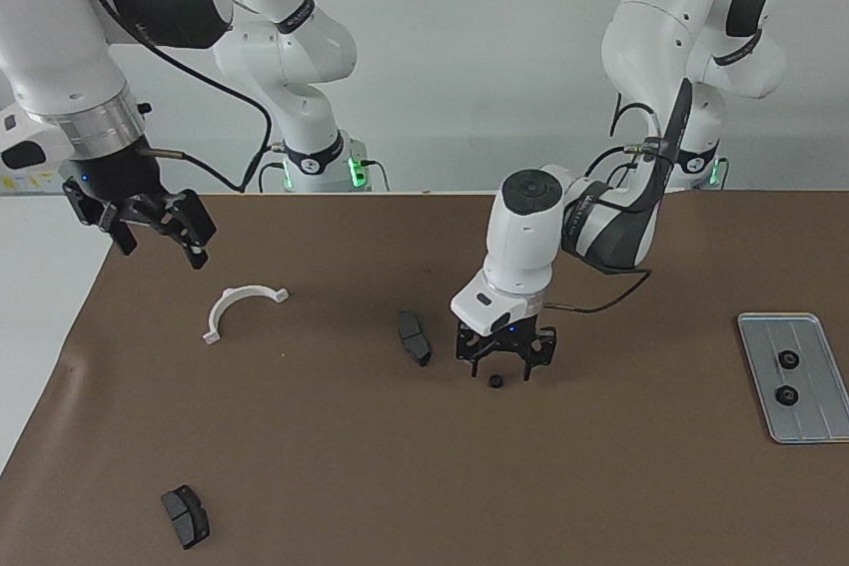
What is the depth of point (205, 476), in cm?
88.8
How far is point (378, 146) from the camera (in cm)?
192.5
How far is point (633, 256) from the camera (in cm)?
74.1
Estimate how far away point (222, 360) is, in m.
1.001
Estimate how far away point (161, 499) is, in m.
0.864
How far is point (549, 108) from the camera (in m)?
1.842
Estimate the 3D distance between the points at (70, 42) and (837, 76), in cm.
190.4
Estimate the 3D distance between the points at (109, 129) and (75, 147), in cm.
3.3
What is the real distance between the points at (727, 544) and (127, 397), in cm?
92.5
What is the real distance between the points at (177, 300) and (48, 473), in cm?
32.5
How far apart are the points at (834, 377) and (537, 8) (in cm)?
116.0
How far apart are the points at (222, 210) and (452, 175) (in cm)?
94.4
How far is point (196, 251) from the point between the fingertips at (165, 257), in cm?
6.1
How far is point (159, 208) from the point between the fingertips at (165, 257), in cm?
10.1
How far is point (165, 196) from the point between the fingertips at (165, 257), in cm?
10.6
